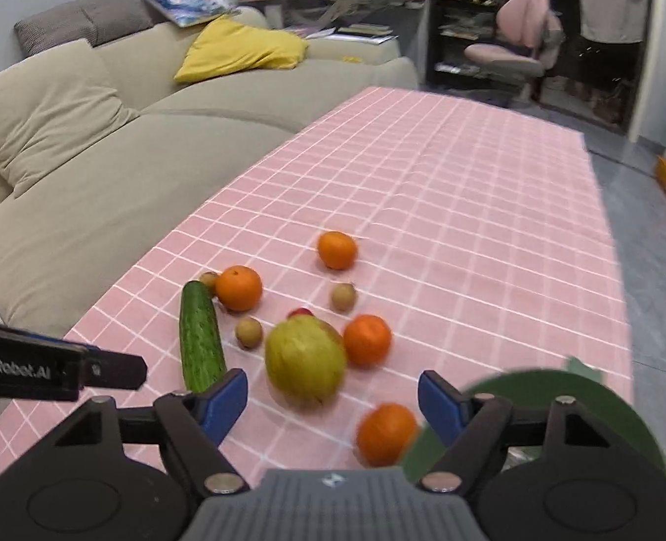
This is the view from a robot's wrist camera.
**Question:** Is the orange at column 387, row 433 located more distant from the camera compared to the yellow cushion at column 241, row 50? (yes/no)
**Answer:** no

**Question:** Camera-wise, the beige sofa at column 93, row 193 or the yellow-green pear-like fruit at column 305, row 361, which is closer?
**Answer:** the yellow-green pear-like fruit

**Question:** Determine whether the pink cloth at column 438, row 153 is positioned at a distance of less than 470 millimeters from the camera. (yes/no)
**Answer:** no

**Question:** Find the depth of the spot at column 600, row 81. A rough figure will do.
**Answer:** roughly 2549 millimeters

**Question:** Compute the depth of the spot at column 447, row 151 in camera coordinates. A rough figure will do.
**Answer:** roughly 633 millimeters

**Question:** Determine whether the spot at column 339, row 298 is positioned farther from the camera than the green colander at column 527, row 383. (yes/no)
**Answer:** yes

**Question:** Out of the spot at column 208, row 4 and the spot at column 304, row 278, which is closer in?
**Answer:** the spot at column 304, row 278

